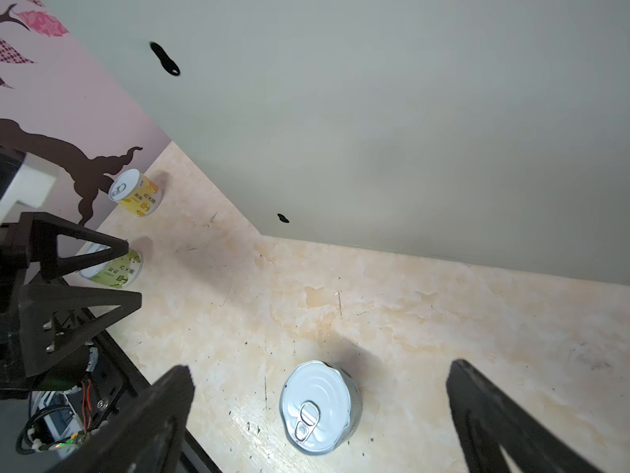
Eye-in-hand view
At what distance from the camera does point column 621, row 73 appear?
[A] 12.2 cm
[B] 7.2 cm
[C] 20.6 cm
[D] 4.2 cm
A
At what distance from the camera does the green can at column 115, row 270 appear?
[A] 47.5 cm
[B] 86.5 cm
A
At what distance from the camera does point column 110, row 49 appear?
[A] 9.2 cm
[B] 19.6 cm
B
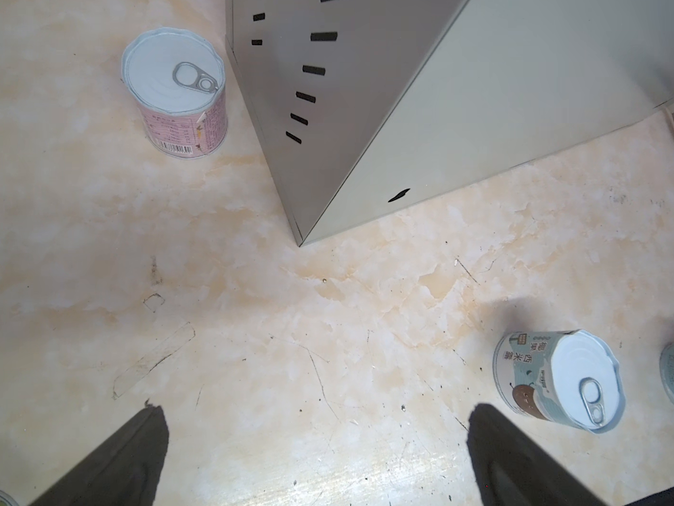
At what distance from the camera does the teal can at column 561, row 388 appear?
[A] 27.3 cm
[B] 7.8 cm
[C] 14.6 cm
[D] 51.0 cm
A
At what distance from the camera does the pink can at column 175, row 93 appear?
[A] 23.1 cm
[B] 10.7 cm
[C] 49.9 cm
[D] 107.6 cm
A
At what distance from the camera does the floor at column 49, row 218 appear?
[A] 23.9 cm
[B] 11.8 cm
A
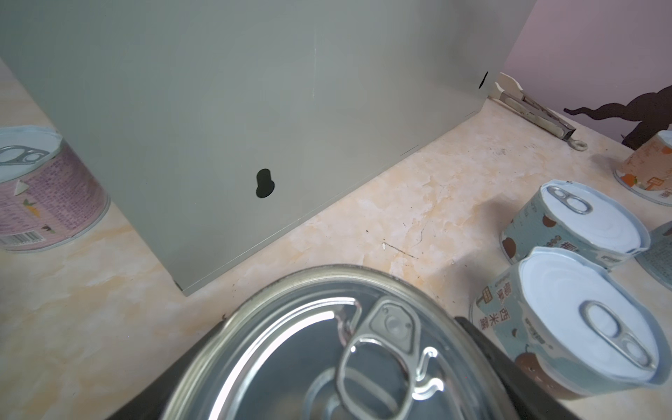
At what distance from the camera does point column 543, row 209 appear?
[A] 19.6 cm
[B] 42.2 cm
A
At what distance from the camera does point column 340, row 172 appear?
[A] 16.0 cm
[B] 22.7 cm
B
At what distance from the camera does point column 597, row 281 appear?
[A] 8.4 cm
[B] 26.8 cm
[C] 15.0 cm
C
